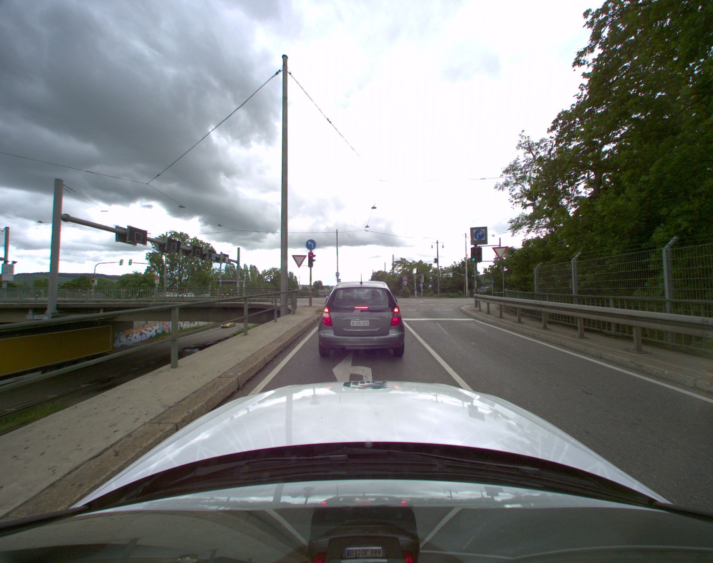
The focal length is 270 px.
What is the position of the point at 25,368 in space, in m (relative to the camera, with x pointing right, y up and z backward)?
(-27.59, -7.18, -21.91)

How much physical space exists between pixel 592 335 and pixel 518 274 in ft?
31.8

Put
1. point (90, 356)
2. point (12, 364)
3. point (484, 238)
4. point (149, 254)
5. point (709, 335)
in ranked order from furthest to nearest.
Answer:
1. point (149, 254)
2. point (90, 356)
3. point (12, 364)
4. point (484, 238)
5. point (709, 335)

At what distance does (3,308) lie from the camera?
667 inches

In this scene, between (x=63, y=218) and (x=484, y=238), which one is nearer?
(x=484, y=238)

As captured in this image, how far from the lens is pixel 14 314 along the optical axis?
18266mm

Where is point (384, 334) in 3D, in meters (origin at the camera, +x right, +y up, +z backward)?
(0.44, -1.04, -5.14)

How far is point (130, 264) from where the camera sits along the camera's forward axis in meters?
44.9

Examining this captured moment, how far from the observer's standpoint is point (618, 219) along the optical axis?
359 inches

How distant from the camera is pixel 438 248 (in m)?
29.5

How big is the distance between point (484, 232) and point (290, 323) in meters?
12.1

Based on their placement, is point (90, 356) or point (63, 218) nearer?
point (63, 218)

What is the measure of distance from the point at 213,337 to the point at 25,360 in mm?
23205

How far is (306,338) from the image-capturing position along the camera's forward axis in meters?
7.23

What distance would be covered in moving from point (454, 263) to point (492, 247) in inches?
1447

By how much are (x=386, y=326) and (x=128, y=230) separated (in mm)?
25676

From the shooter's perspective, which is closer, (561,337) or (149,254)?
(561,337)

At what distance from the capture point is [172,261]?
70.1 metres

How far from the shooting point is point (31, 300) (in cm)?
1940

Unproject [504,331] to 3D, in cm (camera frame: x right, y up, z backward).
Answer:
(443, -156, -824)

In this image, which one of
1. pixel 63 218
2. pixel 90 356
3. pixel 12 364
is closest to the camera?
pixel 63 218

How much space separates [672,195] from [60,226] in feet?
98.4

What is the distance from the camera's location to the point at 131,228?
21718mm
